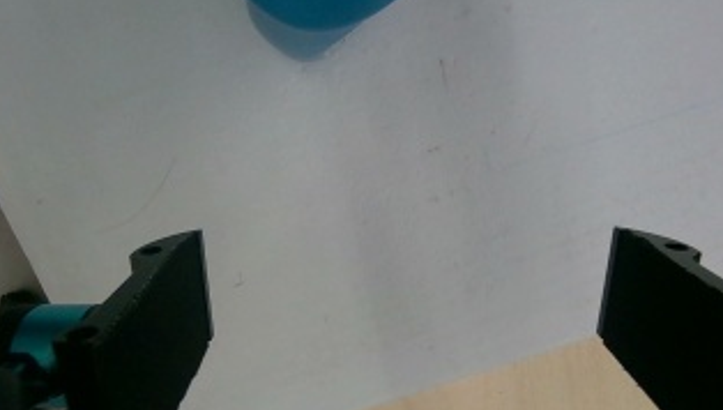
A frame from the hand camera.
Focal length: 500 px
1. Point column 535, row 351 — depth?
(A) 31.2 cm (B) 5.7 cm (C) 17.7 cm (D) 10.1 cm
(A) 31.2 cm
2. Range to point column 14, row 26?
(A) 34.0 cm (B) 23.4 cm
(B) 23.4 cm
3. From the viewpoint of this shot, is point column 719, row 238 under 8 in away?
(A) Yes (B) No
(B) No
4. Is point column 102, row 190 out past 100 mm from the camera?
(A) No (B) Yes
(B) Yes
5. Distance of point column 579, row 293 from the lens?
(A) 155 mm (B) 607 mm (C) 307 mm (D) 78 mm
(C) 307 mm
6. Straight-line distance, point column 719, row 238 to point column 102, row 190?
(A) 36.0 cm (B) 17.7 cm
(A) 36.0 cm
